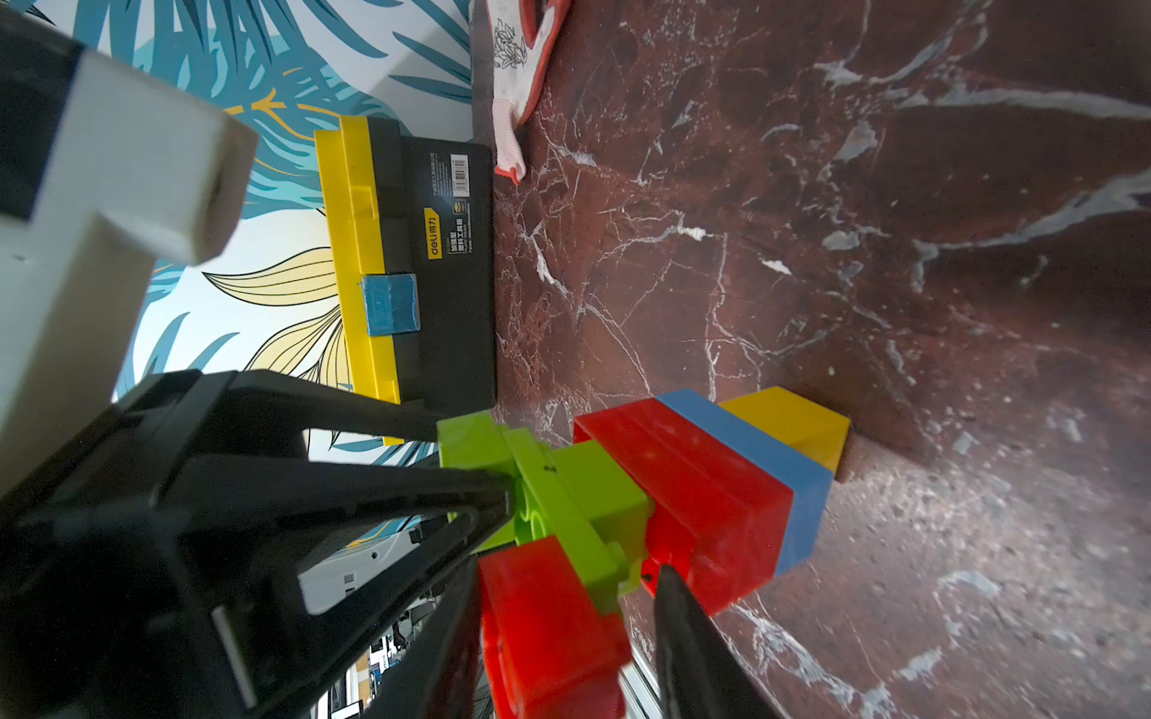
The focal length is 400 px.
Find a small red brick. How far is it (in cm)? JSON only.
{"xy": [548, 622], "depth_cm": 7.9}
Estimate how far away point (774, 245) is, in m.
0.18
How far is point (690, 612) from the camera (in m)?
0.08
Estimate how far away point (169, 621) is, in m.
0.08
